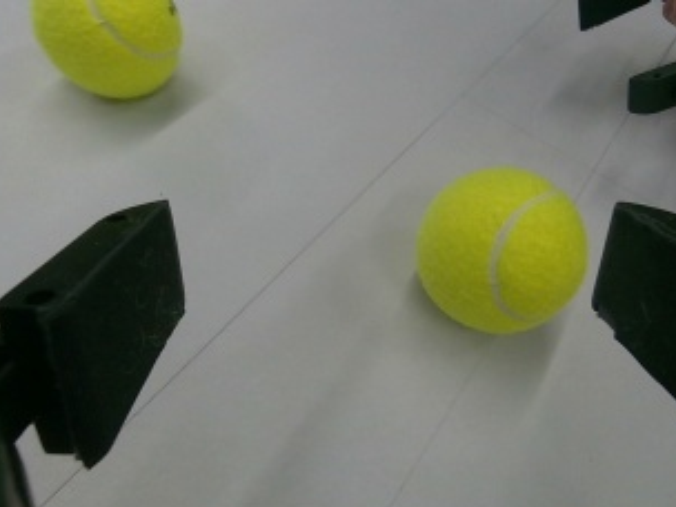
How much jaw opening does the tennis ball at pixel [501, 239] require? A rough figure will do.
Just about 6 cm.
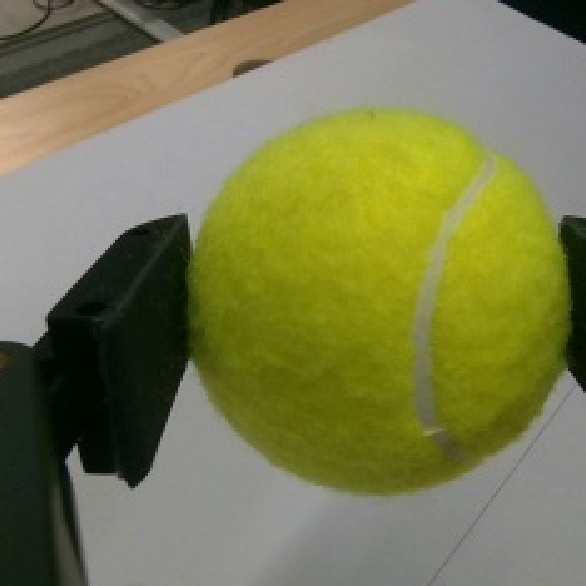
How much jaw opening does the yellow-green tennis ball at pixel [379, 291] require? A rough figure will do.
Just about 7 cm.
